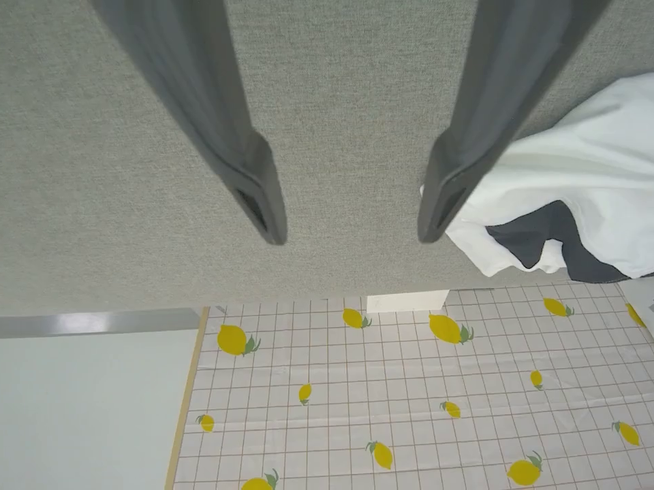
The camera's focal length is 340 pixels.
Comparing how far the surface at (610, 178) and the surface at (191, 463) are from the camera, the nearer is the surface at (610, 178).
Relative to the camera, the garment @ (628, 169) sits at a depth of 19.8 centimeters.
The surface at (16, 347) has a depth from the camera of 118.2 centimeters.
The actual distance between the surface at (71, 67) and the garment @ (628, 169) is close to 35.6 centimeters.
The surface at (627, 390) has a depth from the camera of 73.2 centimeters.
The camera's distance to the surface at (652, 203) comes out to 21.3 centimeters.
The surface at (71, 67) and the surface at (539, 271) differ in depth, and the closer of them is the surface at (71, 67).
